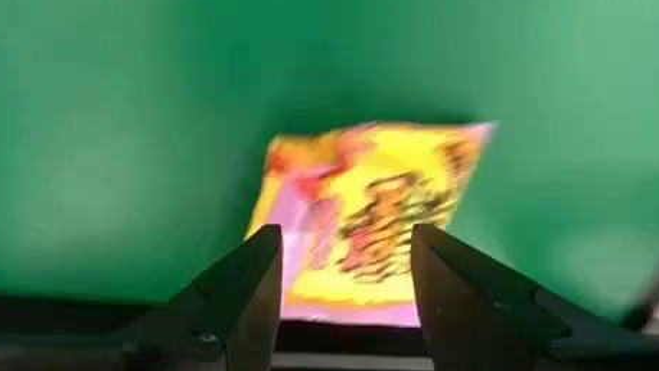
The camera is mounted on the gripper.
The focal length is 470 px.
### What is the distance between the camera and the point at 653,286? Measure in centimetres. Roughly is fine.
21 centimetres

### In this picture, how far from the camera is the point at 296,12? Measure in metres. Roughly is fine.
0.12 metres

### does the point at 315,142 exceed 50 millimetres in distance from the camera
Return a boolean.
true

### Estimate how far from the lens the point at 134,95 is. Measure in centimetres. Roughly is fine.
12 centimetres

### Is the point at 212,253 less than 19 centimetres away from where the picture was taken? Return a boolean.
true

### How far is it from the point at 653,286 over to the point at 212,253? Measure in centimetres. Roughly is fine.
19 centimetres

